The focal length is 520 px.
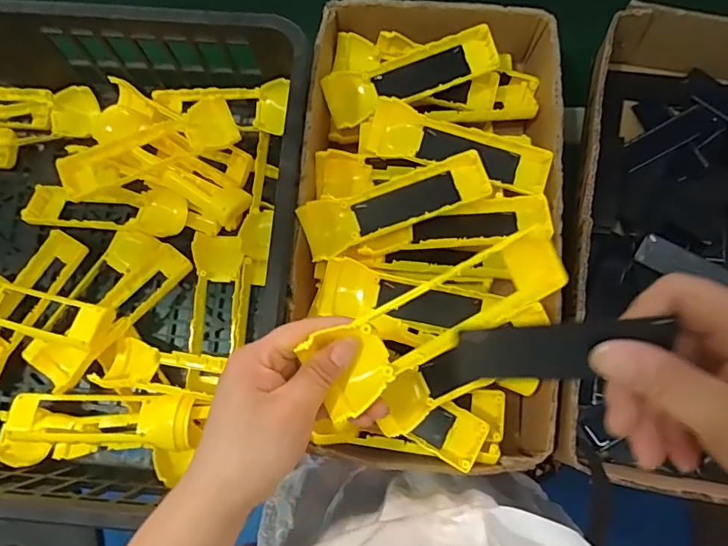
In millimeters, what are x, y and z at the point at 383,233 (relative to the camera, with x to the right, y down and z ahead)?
(17, -34, 448)

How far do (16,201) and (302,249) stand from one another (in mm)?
337

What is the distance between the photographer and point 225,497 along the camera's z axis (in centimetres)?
26.4

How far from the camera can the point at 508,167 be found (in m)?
0.485

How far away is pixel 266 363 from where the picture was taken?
0.287 metres

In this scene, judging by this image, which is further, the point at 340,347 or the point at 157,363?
the point at 157,363

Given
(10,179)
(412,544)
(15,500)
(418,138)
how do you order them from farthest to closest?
(10,179) → (418,138) → (15,500) → (412,544)

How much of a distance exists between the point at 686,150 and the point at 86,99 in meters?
0.623

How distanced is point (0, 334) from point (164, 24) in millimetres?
332

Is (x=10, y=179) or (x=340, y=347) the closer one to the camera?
(x=340, y=347)

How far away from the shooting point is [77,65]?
0.518 meters

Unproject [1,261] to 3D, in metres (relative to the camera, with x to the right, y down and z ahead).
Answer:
(-0.383, -0.012, 0.549)

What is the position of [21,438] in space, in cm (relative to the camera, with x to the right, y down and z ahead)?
(-30.4, 14.7, 46.1)

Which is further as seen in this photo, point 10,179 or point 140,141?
point 10,179

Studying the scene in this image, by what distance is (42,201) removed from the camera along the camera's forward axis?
0.541 metres

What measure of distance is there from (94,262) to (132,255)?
50 millimetres

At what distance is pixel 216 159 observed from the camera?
0.543m

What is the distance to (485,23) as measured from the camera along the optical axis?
50.4 centimetres

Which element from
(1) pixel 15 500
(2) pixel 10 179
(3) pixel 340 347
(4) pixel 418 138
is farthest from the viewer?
(2) pixel 10 179

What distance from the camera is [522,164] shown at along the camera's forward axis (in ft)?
1.589

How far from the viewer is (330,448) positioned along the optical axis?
0.427m

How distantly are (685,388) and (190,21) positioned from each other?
0.450 metres

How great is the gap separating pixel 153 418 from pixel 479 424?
0.931 ft
